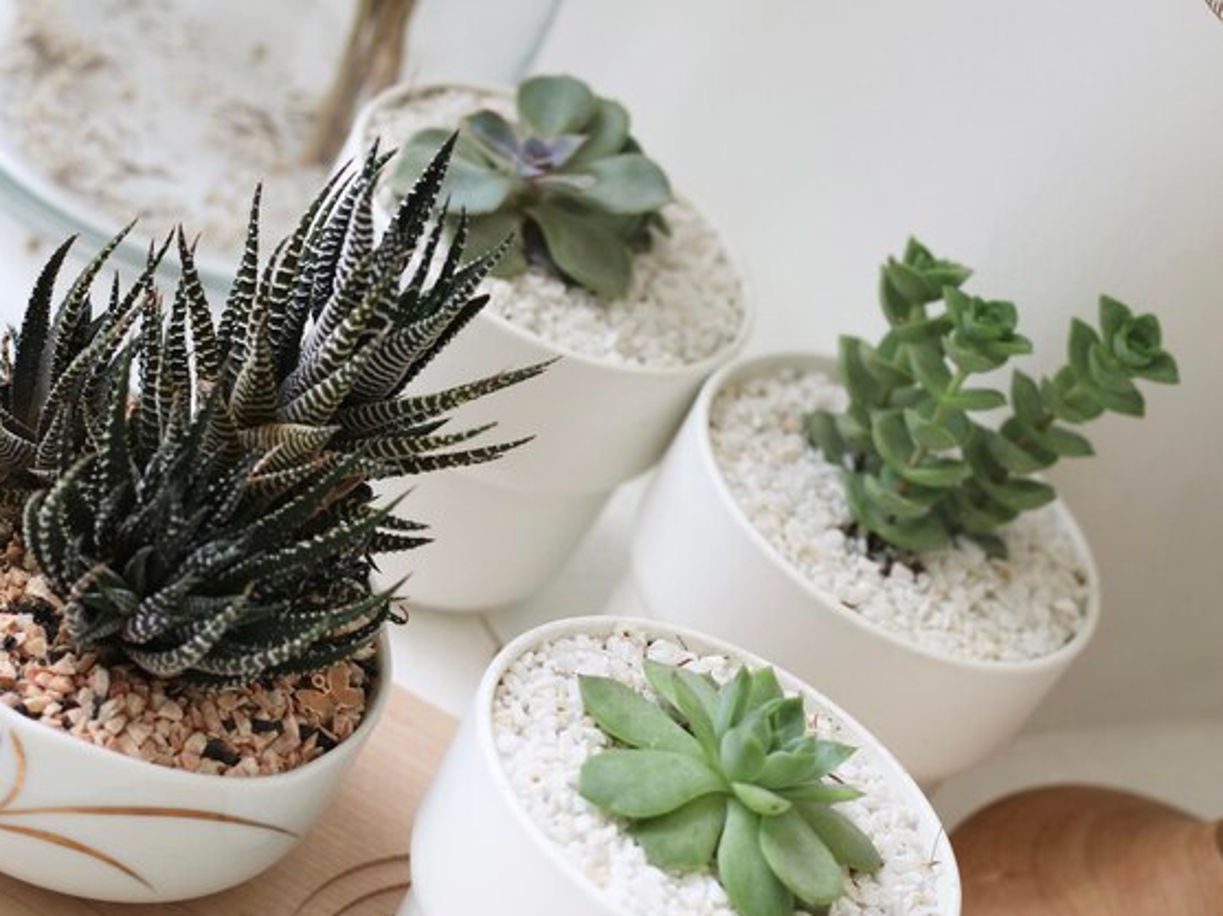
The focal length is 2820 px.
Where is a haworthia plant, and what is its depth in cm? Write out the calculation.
Position in the image: (227, 438)
Edges: (34, 561), (495, 258)
Apparent span = sqrt((495 - 34)**2 + (561 - 258)**2) = 552 px
Actual span ~ 11.0 cm
Depth = focal length * actual span / apparent span = 2820 * 11.0 / 552 = 56.2 cm
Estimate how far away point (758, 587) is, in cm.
67.4
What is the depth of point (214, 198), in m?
0.80
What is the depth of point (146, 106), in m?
0.81
